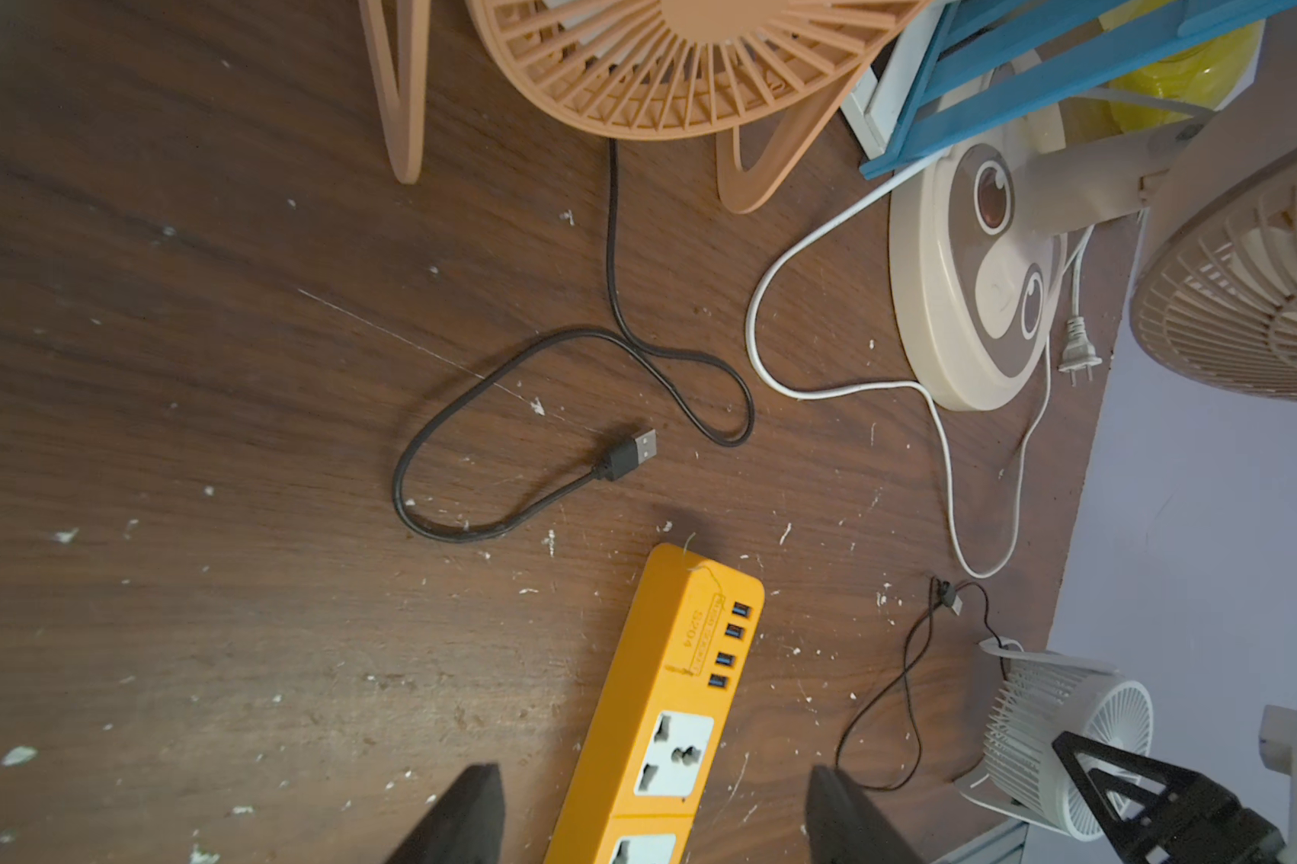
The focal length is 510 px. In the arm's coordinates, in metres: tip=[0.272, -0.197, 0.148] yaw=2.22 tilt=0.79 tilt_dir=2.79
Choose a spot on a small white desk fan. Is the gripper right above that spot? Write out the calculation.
Small white desk fan: pixel (1058, 692)
Spot straight below the gripper: (431, 607)
Gap right in the image ≈ 0.409 m
Gap up in the image ≈ -0.118 m
Image right, in the arm's axes = (cos(yaw), sin(yaw)) = (cos(2.22), sin(2.22)) = (-0.605, 0.797)
Image up, in the arm's axes = (-sin(yaw), cos(yaw)) = (-0.797, -0.605)
Move = gap right * image right + gap up * image up = 0.409 * (-0.605, 0.797) + (-0.118) * (-0.797, -0.605) = (-0.153, 0.397) m
Target = tip + move = (0.272, -0.197) + (-0.153, 0.397) = (0.119, 0.200) m
Length of the move = sqrt((-0.153)^2 + 0.397^2) = 0.425 m
Lined up (within 0.02 m)? 0.425 >= 0.02, so no
